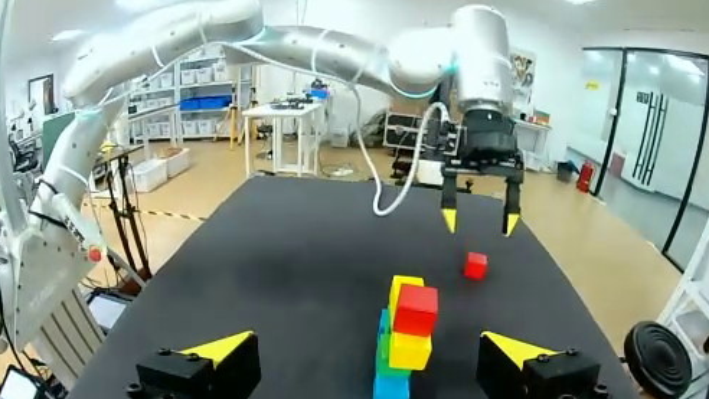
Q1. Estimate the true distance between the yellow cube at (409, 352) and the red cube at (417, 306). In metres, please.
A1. I'd say 0.040 metres.

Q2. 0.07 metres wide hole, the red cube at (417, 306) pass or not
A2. Yep.

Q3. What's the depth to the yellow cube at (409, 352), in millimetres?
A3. Estimated at 226 millimetres.

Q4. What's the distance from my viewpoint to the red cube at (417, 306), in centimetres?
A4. It's about 22.2 centimetres away.

